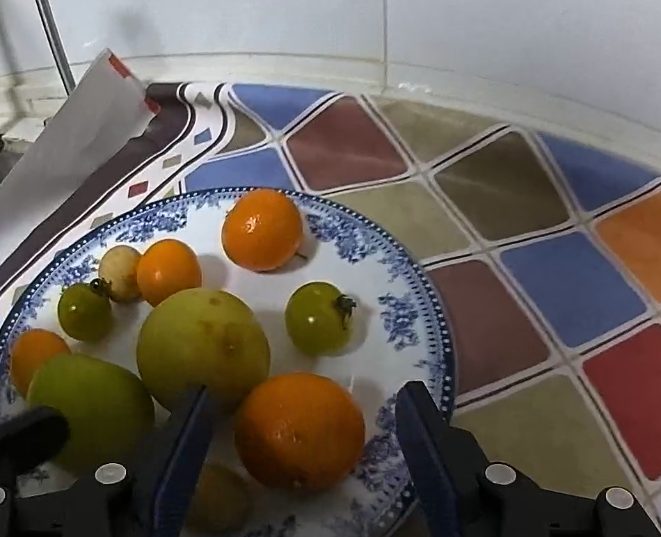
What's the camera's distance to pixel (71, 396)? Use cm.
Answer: 11.9 cm
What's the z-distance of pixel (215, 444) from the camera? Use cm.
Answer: 14.7 cm
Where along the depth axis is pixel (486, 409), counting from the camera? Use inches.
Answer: 6.2 in
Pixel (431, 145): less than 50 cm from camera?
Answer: Yes
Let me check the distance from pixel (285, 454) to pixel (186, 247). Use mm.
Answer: 114 mm
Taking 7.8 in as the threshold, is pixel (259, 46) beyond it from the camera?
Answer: Yes
